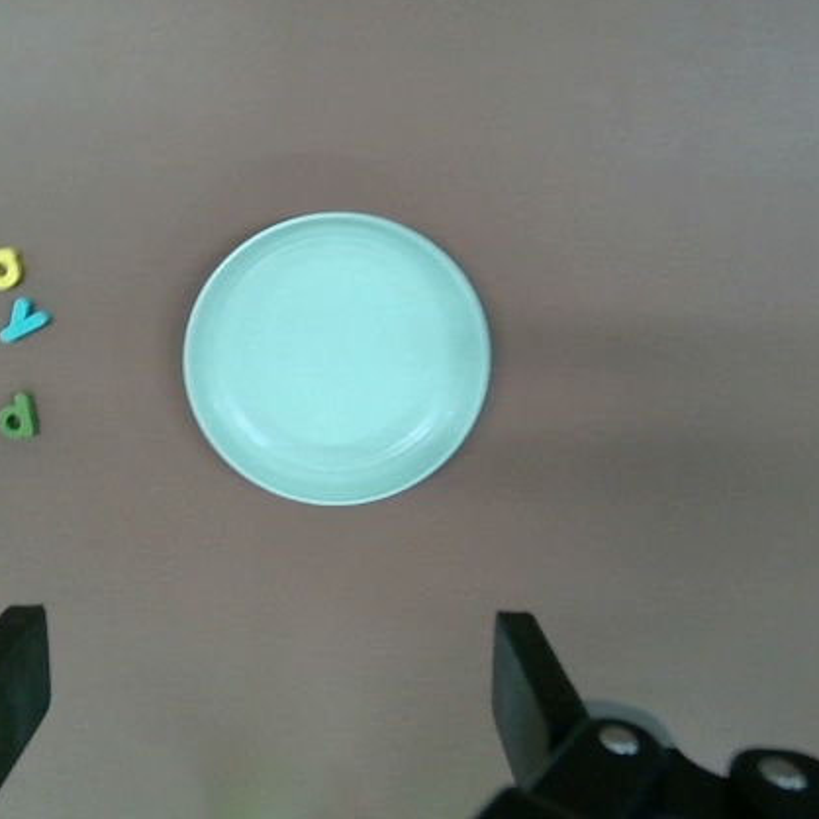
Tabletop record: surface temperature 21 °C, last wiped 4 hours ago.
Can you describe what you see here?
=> A pale turquoise plate sits on a plain brownish-grey surface, with three small colourful letters at the left edge and dark gripper fingers at the bottom.
Report fingertip-to-green plate @ (337,359) range.
=> The green plate @ (337,359) is 35.6 centimeters away.
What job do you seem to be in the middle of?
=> I may be about to move the letters or the plate, but neither is in my grip yet.
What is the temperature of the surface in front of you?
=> The surface temperature is 21 °C.
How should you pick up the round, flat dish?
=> Grip it gently by the rim.
